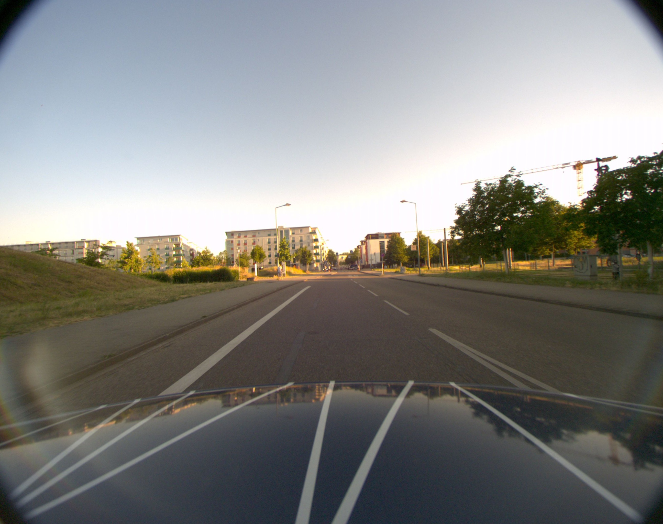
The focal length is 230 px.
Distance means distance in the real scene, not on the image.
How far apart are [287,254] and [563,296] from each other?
2903 centimetres

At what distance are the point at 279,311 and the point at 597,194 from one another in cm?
1441

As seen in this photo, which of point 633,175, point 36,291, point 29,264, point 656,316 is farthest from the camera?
point 29,264

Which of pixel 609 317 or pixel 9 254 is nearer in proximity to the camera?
pixel 609 317

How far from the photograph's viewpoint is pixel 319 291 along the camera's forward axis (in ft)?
49.7

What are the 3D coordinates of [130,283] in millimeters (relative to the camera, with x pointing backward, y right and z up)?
(-18597, -16144, -1503)

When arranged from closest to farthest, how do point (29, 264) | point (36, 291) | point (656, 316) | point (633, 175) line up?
point (656, 316), point (633, 175), point (36, 291), point (29, 264)

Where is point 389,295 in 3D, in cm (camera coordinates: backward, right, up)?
(-1263, 307, -165)

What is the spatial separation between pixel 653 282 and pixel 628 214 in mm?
3211

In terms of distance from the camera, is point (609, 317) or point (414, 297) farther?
point (414, 297)

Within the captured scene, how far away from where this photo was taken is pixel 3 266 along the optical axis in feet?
42.2

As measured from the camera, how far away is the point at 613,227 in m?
10.1

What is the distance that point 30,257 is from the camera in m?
15.0

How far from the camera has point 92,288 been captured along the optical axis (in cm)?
1481

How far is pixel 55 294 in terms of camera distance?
40.7 feet

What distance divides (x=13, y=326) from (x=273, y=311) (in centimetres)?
725

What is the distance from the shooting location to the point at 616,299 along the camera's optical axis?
27.6 feet

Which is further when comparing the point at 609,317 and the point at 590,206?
the point at 590,206

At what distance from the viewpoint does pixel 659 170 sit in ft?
31.5

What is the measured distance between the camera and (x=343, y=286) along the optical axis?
1815 centimetres

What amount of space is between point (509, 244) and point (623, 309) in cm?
908

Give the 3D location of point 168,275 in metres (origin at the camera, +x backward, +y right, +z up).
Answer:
(-24.98, -17.67, -1.22)

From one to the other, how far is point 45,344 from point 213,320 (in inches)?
132
